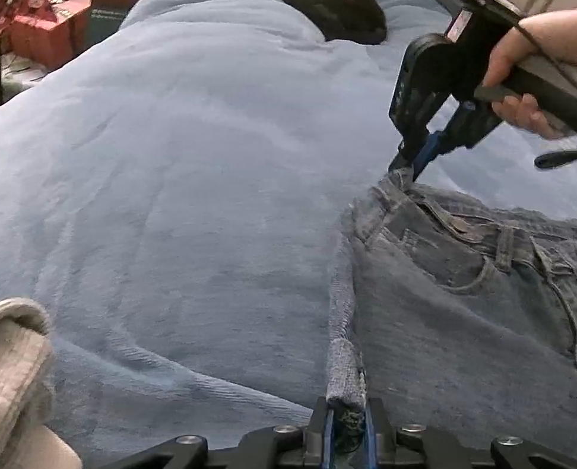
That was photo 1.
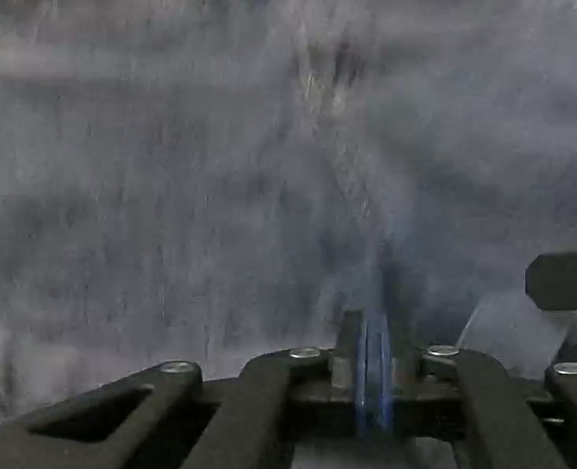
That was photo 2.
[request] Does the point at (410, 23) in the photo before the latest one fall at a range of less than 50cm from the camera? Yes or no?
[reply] no
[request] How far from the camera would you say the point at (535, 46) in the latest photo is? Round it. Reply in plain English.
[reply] Maybe 32cm.
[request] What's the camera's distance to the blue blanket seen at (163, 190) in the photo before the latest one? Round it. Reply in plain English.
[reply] Its depth is about 34cm.
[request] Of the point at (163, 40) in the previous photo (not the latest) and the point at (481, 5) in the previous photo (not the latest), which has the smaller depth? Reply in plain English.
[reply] Going with the point at (481, 5) in the previous photo (not the latest).
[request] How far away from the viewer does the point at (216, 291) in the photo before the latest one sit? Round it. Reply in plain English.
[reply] That's 27cm.
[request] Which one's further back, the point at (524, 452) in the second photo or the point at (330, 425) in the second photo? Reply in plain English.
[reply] The point at (330, 425) in the second photo lies farther out.
